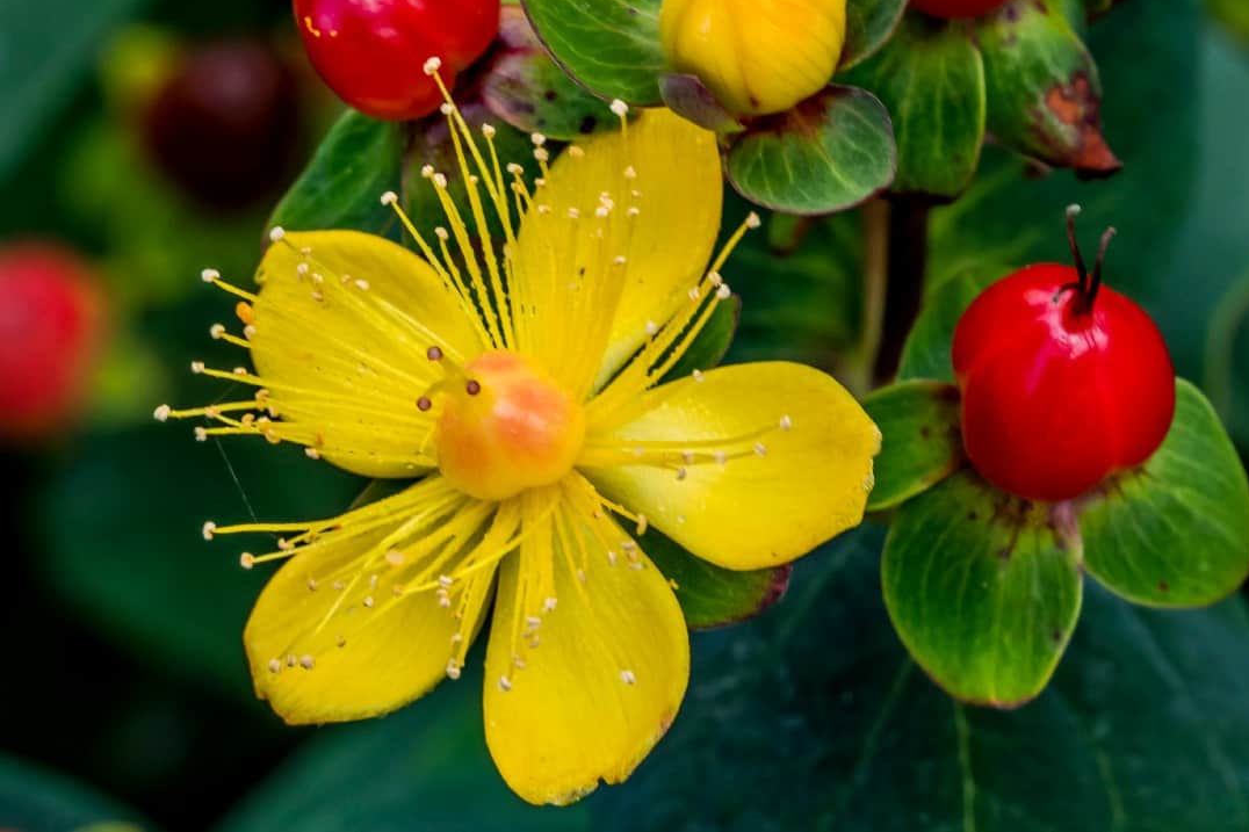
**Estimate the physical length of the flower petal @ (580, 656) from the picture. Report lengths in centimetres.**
1.4 cm

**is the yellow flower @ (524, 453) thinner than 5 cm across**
Yep

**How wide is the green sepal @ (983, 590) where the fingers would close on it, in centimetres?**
0.9 cm

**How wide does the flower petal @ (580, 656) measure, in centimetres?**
0.9 cm

